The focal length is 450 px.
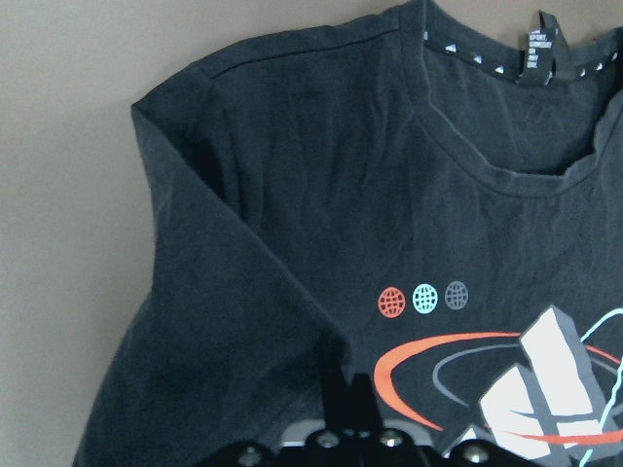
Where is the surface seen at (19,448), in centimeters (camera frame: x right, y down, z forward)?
(-13.4, 9.8, 20.6)

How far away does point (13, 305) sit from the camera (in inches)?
8.33

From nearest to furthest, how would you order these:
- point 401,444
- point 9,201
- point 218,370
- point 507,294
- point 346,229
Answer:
point 401,444 < point 218,370 < point 9,201 < point 346,229 < point 507,294

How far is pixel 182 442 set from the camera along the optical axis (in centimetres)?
16.6

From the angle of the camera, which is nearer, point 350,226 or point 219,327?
point 219,327

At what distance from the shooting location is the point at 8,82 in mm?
217

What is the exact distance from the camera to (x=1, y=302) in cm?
21.0

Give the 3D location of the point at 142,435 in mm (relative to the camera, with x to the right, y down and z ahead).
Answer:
(-63, 75, 169)

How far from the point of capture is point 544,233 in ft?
1.08

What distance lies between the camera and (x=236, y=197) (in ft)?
0.84

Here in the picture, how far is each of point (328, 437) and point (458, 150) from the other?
0.24 m

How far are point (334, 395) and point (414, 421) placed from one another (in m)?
0.18

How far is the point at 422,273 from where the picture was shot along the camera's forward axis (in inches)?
11.53

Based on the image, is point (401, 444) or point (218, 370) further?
point (218, 370)

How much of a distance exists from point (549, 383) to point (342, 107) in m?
0.24

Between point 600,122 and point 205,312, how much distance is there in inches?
13.38

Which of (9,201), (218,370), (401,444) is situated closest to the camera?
(401,444)

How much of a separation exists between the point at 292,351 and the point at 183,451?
0.180 ft

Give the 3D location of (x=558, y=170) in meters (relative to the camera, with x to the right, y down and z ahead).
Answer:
(0.185, -0.049, 0.340)

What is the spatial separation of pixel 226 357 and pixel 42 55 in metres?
0.18

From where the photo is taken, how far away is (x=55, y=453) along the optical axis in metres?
0.21

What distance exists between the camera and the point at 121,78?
23.7 centimetres

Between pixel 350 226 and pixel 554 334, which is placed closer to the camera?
pixel 350 226
